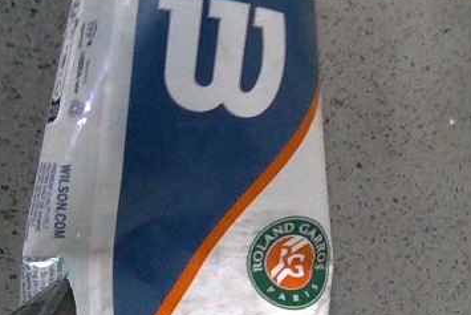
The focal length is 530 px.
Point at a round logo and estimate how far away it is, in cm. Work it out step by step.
Location: (291, 251)
Endpoints: (288, 218), (288, 307)
Size in the image = 307 - 218 = 89 px
Actual size ≈ 2.5 cm
Distance = focal length · actual size / size in the image = 530 · 2.5 / 89 = 14.9 cm
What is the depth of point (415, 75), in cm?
26.3
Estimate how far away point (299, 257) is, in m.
0.149
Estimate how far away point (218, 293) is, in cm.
13.7
